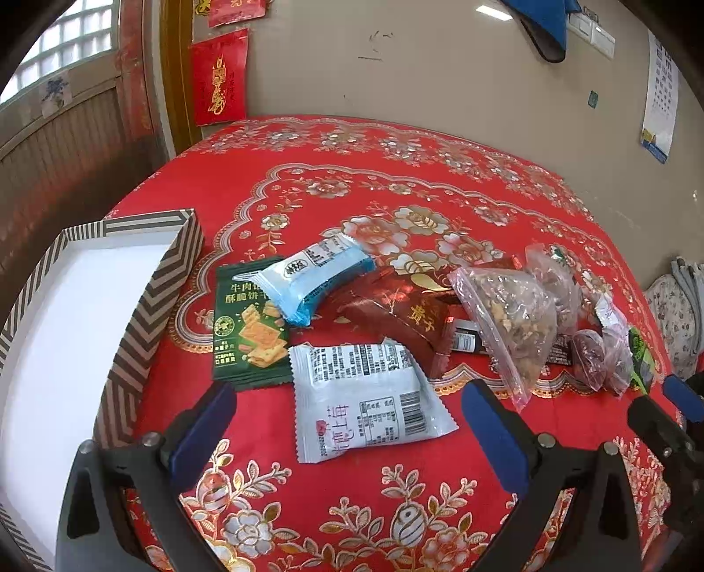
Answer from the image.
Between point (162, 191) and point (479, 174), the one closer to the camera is point (162, 191).
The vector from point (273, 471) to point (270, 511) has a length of 0.022 m.
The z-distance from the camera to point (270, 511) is 0.101 m.
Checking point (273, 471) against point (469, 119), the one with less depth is point (273, 471).
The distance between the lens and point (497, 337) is 0.139 m.
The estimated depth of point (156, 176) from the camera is 0.309 m.
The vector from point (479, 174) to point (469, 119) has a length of 0.245 m.
